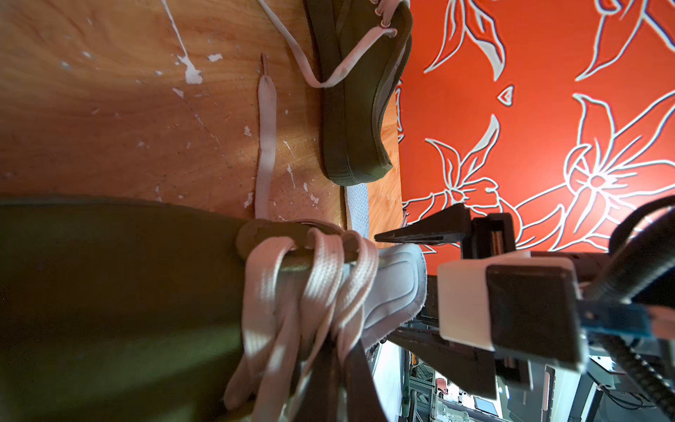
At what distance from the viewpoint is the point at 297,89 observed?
0.22m

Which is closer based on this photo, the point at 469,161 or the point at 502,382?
the point at 502,382

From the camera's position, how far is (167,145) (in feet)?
0.39

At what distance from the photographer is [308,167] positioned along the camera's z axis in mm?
237

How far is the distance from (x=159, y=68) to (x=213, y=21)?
0.161 ft

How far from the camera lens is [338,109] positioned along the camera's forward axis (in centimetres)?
23.1

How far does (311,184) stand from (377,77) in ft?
0.36

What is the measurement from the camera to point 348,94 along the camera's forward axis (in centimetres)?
22.1

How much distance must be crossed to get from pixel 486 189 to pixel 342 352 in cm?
72.1

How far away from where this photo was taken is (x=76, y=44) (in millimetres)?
89

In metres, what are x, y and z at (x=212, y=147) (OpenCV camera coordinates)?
(-0.077, -0.032, 0.142)

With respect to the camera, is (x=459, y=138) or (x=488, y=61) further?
(x=459, y=138)

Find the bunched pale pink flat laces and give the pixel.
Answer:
(321,284)

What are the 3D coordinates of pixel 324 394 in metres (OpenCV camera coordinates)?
(-0.004, 0.047, 0.062)

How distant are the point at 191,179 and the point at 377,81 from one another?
165 mm

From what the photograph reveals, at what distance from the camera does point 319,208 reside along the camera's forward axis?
256 millimetres

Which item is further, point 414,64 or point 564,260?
point 414,64

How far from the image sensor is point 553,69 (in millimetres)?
522
